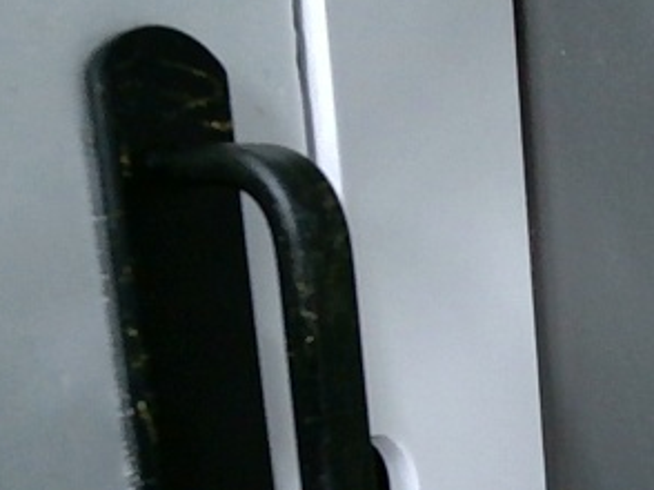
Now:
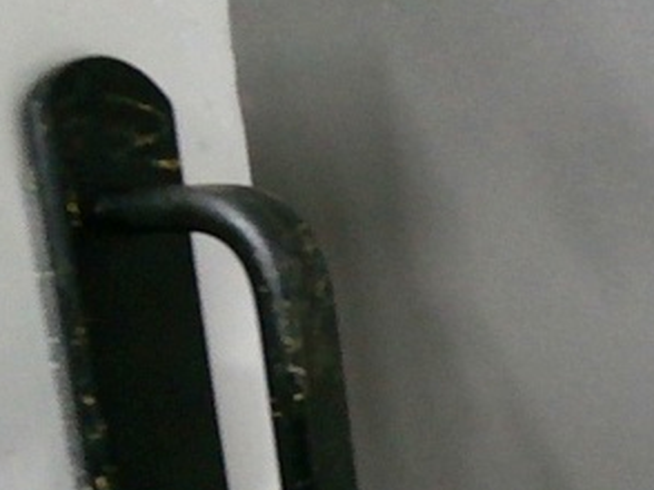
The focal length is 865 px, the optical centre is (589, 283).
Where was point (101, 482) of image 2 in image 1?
moved
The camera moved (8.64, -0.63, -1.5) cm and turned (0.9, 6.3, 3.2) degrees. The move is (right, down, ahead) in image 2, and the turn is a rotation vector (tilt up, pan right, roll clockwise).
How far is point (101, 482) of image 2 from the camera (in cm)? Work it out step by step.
In image 1: it moved, so can't triangulate
Depth ≈ 14.2 cm
